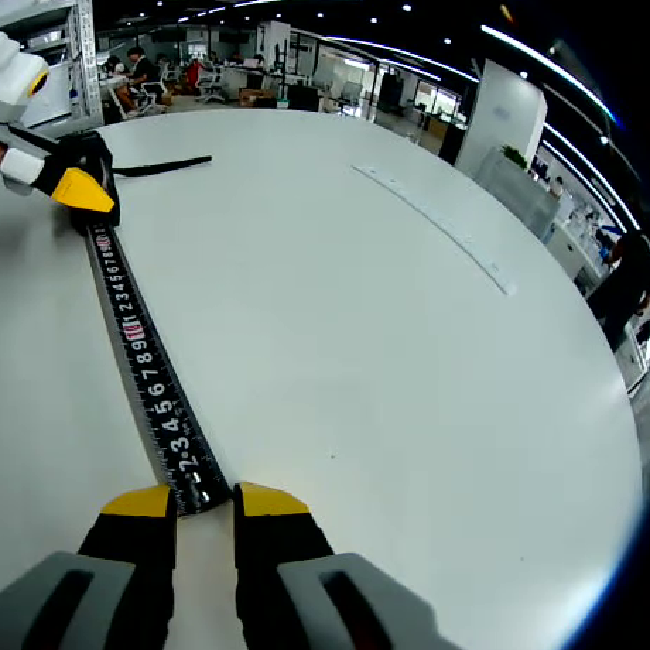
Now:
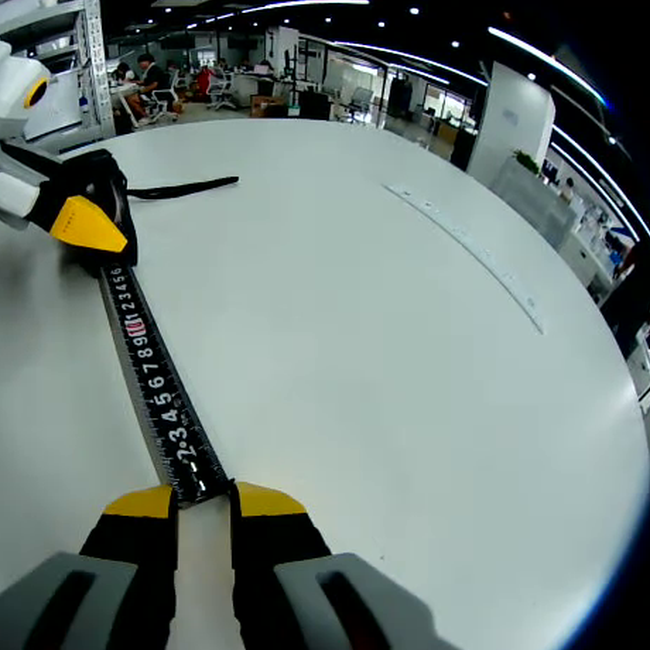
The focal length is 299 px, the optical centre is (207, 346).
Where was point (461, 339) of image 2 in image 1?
[419, 291]
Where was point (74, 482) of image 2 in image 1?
[59, 396]
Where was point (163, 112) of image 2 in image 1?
[152, 104]
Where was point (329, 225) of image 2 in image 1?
[297, 196]
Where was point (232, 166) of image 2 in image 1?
[214, 150]
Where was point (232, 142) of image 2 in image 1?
[214, 129]
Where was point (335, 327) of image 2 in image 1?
[294, 272]
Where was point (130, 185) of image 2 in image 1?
[116, 164]
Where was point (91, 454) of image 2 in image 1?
[76, 371]
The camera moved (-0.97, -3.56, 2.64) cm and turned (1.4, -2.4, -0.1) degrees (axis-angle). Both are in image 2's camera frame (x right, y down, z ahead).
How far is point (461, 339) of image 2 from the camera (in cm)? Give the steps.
Match in image 1: (419, 291)
Lens distortion: too large to triangulate
Estimated depth: about 16.8 cm
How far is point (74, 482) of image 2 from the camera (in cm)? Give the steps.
Match in image 1: (59, 396)
Lens distortion: too large to triangulate
Estimated depth: about 12.5 cm
